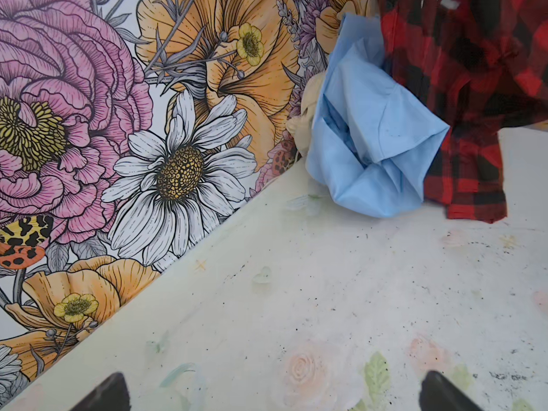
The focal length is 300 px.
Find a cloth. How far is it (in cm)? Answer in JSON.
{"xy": [379, 134], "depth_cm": 44.3}
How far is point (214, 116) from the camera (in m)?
0.551
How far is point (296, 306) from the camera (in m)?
0.445
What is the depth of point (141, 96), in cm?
46.6
